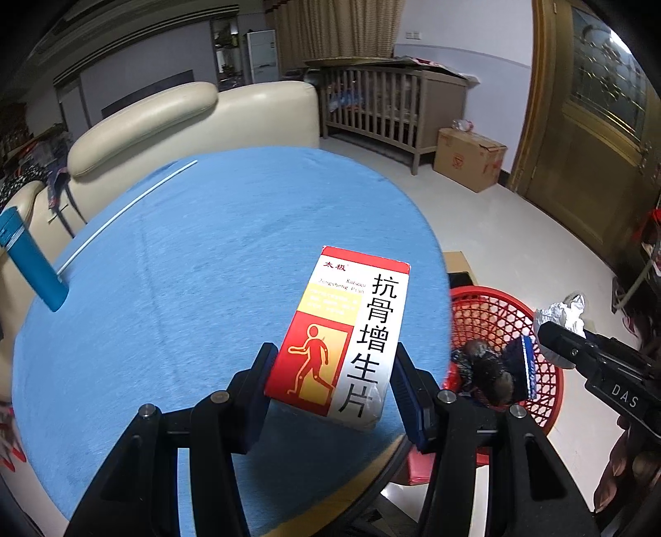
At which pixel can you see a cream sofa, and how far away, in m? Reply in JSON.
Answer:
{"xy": [186, 120], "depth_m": 0.554}

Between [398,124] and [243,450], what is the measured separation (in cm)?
212.5

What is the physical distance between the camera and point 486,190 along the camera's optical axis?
1.656 m

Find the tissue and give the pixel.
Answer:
(564,312)

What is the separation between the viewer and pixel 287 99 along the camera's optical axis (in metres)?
0.683

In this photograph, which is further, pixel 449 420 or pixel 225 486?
pixel 449 420

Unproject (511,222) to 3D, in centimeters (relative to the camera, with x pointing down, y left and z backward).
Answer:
(-41.1, -124.5, -137.8)

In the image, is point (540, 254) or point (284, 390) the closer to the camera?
point (284, 390)

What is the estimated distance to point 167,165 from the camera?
60.2 cm

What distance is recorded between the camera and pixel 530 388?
23.3 cm

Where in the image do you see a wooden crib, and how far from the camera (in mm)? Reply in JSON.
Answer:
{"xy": [393, 108], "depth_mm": 1579}

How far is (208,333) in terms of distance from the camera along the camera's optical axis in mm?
237

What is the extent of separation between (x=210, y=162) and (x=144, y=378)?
587mm

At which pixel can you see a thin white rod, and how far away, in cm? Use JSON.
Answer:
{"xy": [124, 209], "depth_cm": 46.2}

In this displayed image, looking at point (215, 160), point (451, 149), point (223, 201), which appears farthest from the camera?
point (451, 149)

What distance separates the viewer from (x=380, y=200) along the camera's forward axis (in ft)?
1.272

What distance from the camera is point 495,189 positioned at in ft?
5.515

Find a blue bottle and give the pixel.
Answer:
(29, 260)

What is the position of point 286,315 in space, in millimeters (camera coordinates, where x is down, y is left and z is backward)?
(33, 43, -249)

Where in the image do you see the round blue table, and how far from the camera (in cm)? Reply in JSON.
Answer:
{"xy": [198, 264], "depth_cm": 30.6}

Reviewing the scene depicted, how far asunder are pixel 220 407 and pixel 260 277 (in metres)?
0.226

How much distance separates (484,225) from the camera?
1.349m

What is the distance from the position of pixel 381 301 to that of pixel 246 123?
0.816 metres
